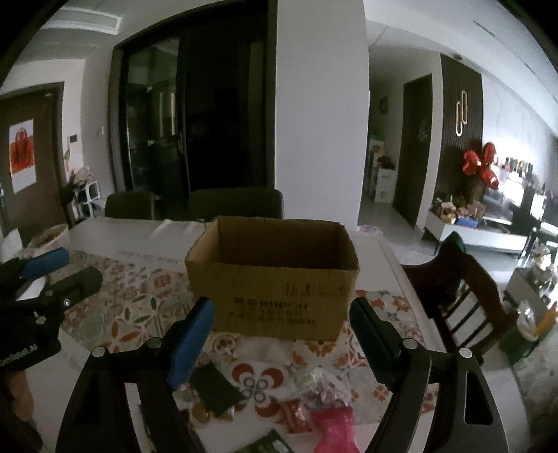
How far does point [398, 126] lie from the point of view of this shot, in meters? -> It's about 2.778 meters away.
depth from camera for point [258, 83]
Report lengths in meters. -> 1.220 meters, roughly.
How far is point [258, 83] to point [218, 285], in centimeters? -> Close to 150.2 centimeters.
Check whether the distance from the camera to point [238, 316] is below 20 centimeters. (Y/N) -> N.
